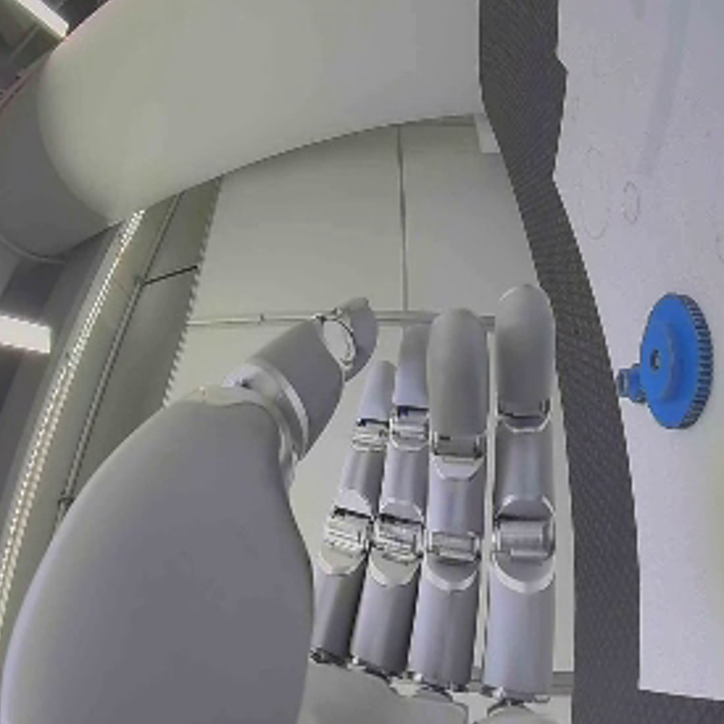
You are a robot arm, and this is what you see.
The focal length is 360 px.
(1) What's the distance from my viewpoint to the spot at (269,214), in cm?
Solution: 152.4 centimeters, roughly.
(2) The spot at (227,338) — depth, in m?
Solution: Approximately 1.257 meters.
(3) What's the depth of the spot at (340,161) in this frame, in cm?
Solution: About 160.6 centimeters.
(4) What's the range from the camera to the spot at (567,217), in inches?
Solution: It's about 13.2 inches away.
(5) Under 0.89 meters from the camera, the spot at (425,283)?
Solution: no
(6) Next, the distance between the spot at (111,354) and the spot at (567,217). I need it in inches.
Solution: That's roughly 77.9 inches.
